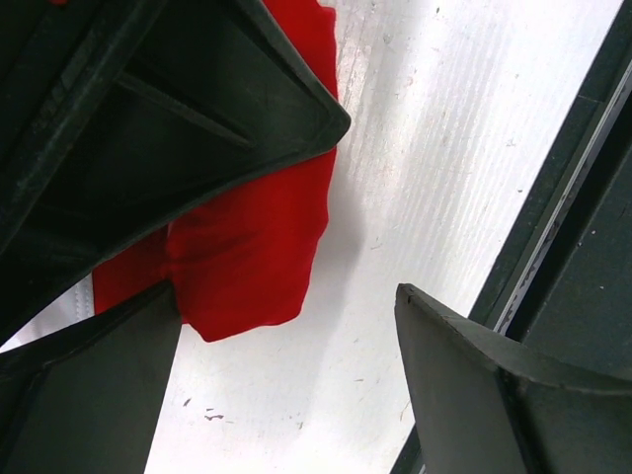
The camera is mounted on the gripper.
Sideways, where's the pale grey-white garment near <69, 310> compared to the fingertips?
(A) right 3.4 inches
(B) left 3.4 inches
(B)
